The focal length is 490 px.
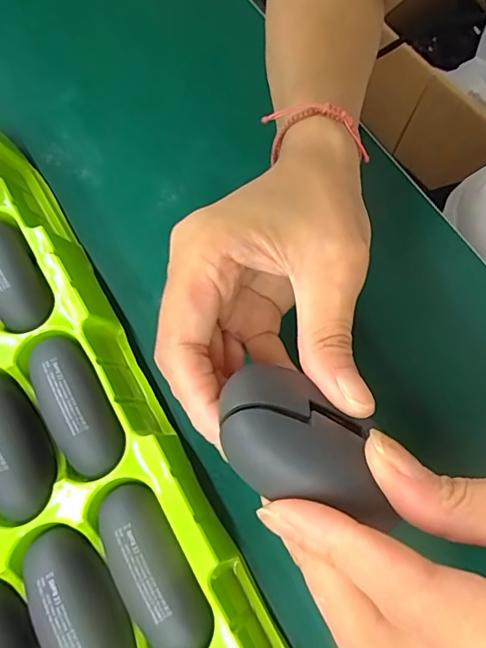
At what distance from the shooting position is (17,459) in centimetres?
19.6

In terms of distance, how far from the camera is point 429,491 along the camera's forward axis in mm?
135

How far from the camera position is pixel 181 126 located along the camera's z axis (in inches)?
12.24

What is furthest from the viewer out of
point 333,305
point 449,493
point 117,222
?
point 117,222

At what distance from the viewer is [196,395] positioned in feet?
0.523

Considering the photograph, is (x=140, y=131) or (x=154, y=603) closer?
(x=154, y=603)

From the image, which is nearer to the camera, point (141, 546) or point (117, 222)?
point (141, 546)

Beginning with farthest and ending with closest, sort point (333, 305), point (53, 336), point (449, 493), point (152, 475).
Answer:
point (53, 336) → point (152, 475) → point (333, 305) → point (449, 493)

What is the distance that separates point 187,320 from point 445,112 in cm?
77.9

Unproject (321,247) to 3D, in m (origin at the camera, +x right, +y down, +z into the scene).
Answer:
(0.028, -0.026, 0.169)

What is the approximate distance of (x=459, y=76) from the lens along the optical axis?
2.377 feet

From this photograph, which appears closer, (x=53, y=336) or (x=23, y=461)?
(x=23, y=461)

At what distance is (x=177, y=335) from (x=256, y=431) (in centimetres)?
4.3

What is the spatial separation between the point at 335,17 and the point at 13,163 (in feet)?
0.627

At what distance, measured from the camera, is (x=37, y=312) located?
229 millimetres

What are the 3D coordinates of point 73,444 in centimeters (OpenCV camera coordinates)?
(-6.7, 4.9, 20.0)

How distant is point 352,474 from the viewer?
5.58 inches

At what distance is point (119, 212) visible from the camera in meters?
0.287

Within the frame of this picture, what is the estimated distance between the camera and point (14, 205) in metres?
0.256

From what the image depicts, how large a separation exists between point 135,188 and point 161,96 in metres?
0.078

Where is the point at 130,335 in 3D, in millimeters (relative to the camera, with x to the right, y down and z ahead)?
(-55, 6, 248)

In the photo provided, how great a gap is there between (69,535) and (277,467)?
104 mm

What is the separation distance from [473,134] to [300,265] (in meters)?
0.759
